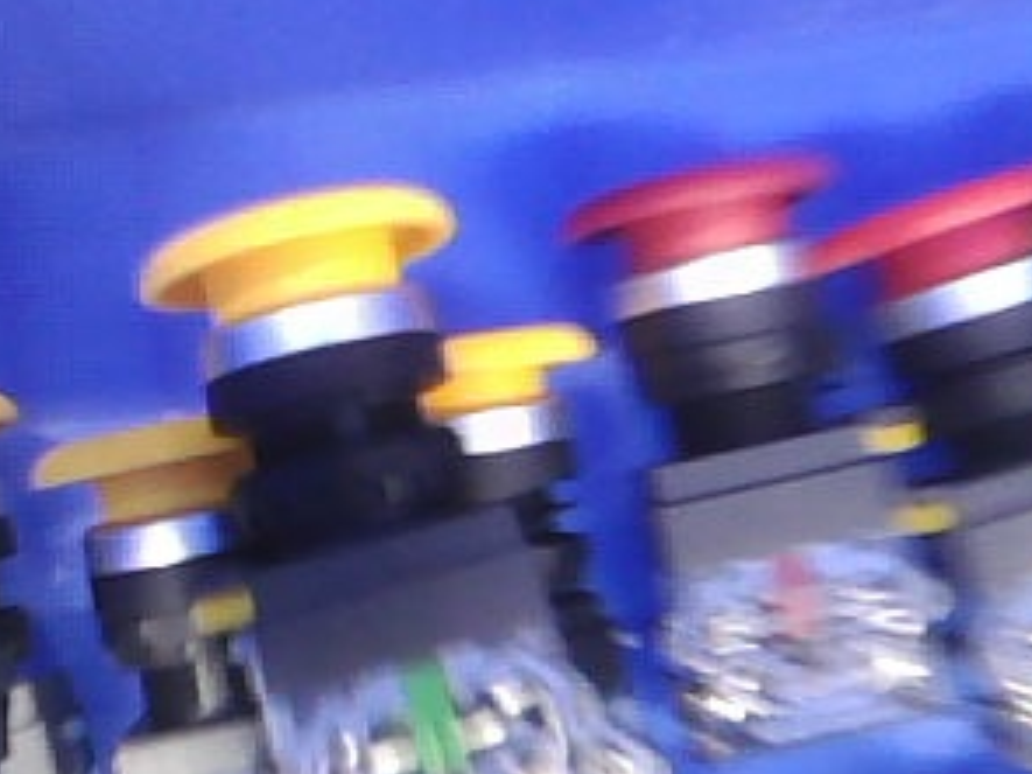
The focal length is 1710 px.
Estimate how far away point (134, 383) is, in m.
0.248
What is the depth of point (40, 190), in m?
0.252
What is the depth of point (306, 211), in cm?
18.9
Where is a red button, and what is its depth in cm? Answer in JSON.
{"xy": [725, 204], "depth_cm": 22.3}
